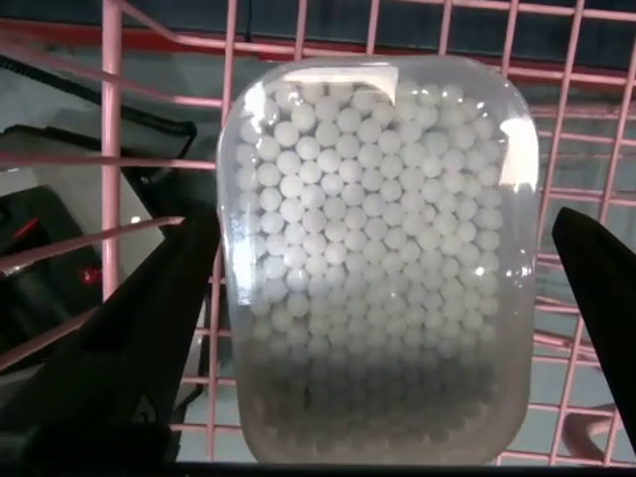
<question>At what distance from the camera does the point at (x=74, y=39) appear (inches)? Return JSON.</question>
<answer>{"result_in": 27.4}</answer>
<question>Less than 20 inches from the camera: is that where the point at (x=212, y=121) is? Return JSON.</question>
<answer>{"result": false}</answer>
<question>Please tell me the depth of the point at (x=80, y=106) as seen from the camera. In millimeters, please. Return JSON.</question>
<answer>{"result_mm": 721}</answer>
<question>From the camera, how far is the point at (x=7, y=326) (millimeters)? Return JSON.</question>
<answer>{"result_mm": 621}</answer>
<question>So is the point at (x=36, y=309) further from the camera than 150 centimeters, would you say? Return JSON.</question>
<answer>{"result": false}</answer>
